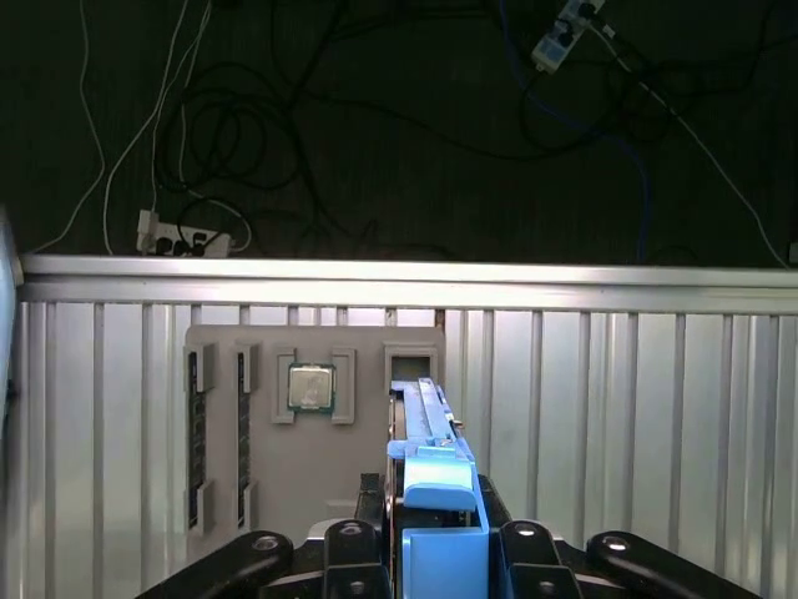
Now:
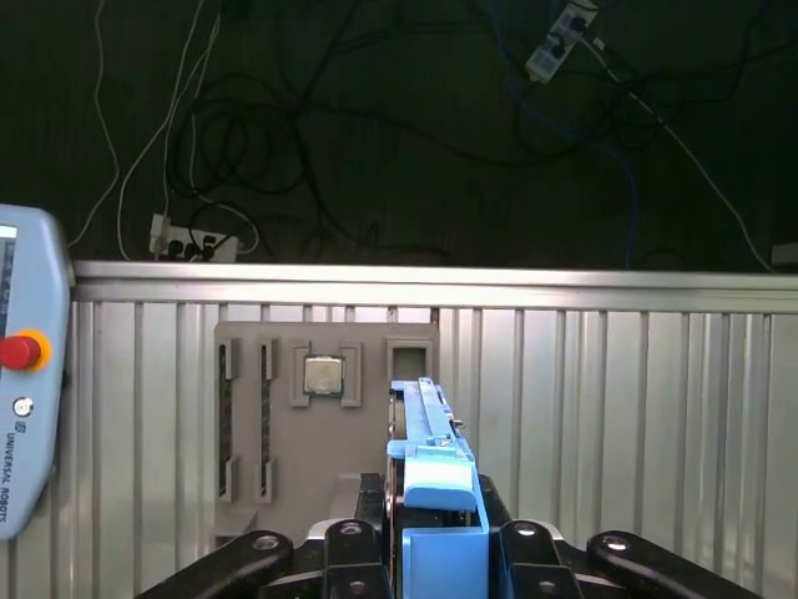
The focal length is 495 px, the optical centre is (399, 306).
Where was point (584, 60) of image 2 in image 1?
[593, 49]
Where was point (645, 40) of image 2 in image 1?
[657, 27]
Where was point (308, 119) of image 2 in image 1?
[303, 110]
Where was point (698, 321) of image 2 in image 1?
[742, 323]
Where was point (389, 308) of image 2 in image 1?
[387, 310]
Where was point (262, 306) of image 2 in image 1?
[241, 307]
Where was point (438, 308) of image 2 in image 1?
[443, 310]
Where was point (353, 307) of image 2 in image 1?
[346, 308]
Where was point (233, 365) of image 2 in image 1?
[206, 375]
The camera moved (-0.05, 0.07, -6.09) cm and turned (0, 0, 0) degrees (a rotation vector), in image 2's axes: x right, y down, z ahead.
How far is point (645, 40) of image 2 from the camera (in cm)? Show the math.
Match in image 1: (657, 27)
Lens distortion: small
With the camera's turn undone = (657, 27) rotated by (0, 0, 0) degrees = (657, 27)
Parallax in y = 27 - 40 = -13 px
Pixels from centre = 27 - 306 = -279 px
Depth = (focal length * move down - pixels from centre * move ahead) / parallax = (495 * 0.07 - (-279) * (-6.09)) / (-13) = (34.65 - 1699.11) / (-13) = -1664.46 / (-13) = 128.0 cm
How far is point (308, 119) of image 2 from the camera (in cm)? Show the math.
Match in image 1: (303, 110)
Lens distortion: small
With the camera's turn undone = (303, 110) rotated by (0, 0, 0) degrees = (303, 110)
Parallax in y = 110 - 119 = -9 px, too small to triangulate
Estimated depth ~ 128.1 cm
